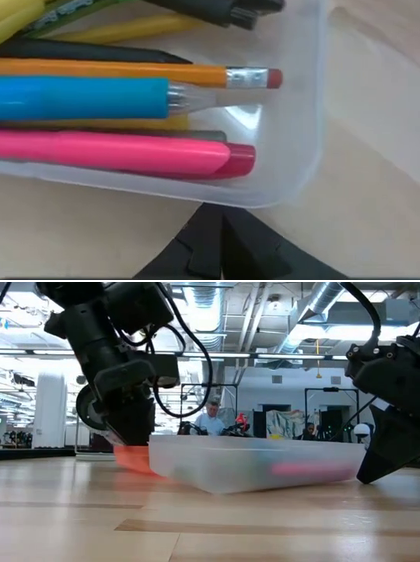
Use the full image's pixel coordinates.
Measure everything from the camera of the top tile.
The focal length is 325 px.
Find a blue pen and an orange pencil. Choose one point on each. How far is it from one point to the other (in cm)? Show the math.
Blue pen: at (19, 95), depth ≈ 9.3 cm
Orange pencil: at (98, 70), depth ≈ 10.2 cm
Offset in the image plane ≈ 2.3 cm
Depth offset = 10.2 - 9.3 = 0.9 cm
Straight-line distance = √(offset in the image plane² + depth offset²) = √(2.3² + 0.9²) = 2.5 cm
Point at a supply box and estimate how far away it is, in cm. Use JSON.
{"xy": [298, 164], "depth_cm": 11.1}
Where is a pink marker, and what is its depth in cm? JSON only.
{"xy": [59, 149], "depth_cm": 9.4}
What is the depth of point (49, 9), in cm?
10.5
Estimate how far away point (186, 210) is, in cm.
11.1
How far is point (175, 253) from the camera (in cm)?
6.8
